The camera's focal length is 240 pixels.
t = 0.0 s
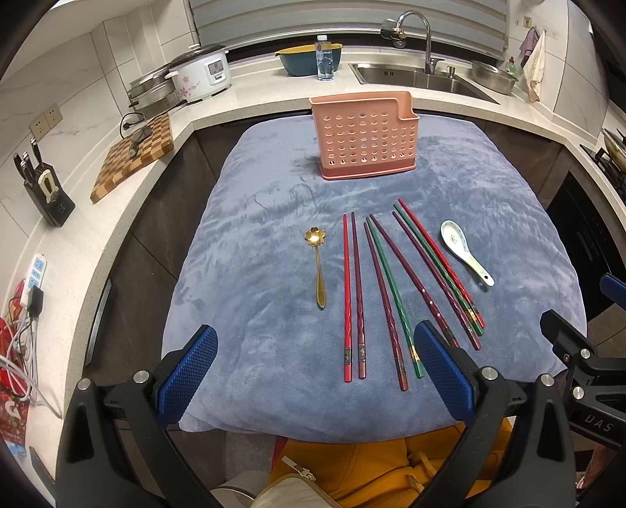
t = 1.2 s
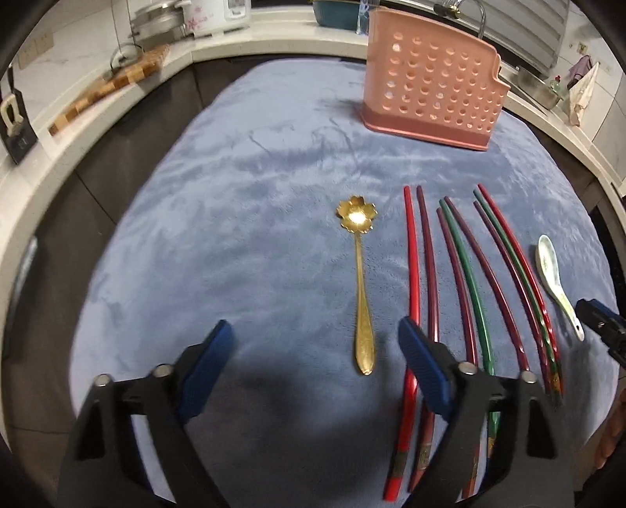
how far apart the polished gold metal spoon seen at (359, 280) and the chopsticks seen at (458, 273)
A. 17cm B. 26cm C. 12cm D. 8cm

D. 8cm

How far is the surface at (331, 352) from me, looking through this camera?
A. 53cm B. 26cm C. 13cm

C. 13cm

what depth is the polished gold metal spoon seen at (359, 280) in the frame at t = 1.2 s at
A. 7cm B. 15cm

B. 15cm

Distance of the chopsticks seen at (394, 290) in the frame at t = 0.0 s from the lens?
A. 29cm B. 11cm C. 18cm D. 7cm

A. 29cm

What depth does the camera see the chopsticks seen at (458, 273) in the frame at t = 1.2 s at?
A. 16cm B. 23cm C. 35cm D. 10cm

A. 16cm

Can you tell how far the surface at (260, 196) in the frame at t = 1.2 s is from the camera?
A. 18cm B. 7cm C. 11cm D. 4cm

A. 18cm

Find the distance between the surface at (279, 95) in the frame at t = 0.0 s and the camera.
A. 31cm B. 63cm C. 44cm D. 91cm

B. 63cm

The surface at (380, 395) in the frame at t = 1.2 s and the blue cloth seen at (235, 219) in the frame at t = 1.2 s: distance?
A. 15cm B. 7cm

A. 15cm

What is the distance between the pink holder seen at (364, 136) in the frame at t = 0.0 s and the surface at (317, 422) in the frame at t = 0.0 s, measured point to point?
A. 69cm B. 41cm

B. 41cm

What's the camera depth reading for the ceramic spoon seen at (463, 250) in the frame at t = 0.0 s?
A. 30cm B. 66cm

A. 30cm

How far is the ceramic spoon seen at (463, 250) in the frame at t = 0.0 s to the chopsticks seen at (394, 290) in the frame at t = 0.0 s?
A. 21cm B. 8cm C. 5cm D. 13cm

D. 13cm

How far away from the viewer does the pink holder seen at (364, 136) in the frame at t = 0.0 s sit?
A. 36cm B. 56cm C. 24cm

A. 36cm

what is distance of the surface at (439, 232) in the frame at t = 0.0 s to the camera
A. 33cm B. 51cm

A. 33cm

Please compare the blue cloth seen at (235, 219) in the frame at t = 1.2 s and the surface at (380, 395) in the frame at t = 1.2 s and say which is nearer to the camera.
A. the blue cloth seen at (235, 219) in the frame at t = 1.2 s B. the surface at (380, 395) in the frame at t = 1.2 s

B. the surface at (380, 395) in the frame at t = 1.2 s

